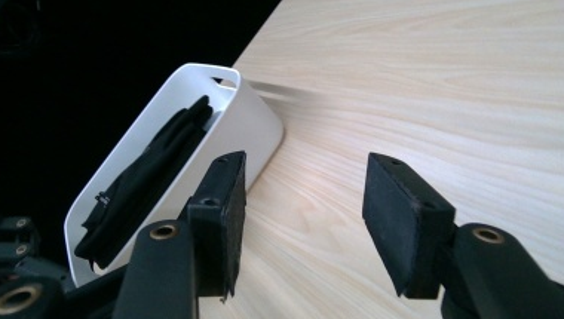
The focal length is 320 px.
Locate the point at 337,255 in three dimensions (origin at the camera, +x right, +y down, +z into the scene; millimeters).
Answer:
(46, 81, 274)

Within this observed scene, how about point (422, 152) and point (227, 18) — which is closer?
point (422, 152)

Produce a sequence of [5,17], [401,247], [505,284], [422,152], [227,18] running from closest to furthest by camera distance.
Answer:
[505,284]
[401,247]
[422,152]
[5,17]
[227,18]

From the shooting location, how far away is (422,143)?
281 millimetres

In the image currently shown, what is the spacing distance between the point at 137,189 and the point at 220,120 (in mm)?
125

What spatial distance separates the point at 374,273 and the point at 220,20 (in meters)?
1.06

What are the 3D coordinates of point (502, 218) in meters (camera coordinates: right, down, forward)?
(0.146, 0.039, 0.217)

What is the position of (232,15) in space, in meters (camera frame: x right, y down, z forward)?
(-0.174, -0.504, 1.110)

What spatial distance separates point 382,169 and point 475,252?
3.3 centimetres

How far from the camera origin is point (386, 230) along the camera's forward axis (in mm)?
87

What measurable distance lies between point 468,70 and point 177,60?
958 mm

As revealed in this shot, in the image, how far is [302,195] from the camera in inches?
13.07

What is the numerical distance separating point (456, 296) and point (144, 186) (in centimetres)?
34.2

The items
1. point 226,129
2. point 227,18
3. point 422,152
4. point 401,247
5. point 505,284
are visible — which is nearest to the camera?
point 505,284

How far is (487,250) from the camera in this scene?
6.4 cm

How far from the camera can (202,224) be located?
0.07 m

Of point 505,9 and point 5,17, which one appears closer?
point 505,9

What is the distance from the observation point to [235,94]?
32.2 cm

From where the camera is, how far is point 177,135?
14.33 inches

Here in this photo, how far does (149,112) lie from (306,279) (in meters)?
0.33

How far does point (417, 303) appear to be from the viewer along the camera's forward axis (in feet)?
0.73

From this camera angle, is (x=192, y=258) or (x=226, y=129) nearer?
(x=192, y=258)

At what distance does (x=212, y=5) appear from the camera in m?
1.06
